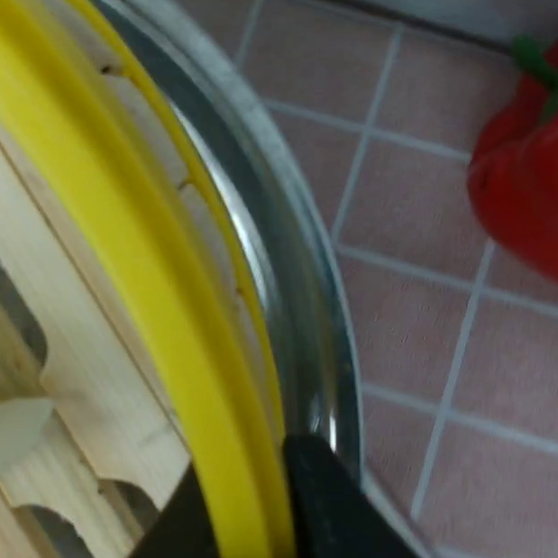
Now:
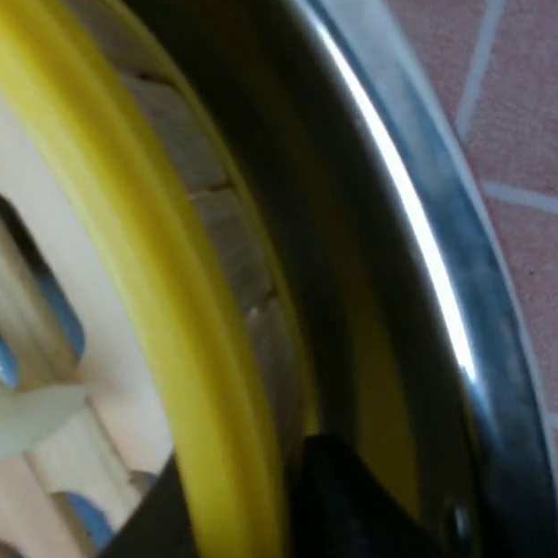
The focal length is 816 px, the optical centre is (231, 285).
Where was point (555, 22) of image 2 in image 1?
[393, 158]
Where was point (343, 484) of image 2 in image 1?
on the gripper
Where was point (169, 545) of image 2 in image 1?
on the gripper
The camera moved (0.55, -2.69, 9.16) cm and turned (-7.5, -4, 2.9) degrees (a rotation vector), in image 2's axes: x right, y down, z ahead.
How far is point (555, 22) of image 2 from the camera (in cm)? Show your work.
In image 1: (393, 158)
Lens distortion: small
Corrected for the turn = (393, 158) rotated by (7.5, 4, -2.9) degrees = (449, 33)
Parallax in x = 449 - 555 = -106 px
Pixels from centre = 449 - 231 = 218 px
Depth = (focal length * move right - pixels from centre * move ahead) / parallax = (816 * 0.55 - 218 * 9.16) / (-106) = (448.8 - 1996.88) / (-106) = -1548.08 / (-106) = 14.6 cm
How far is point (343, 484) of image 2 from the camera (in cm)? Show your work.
In image 1: it moves with the camera, so can't triangulate
Depth by eye: about 8.9 cm
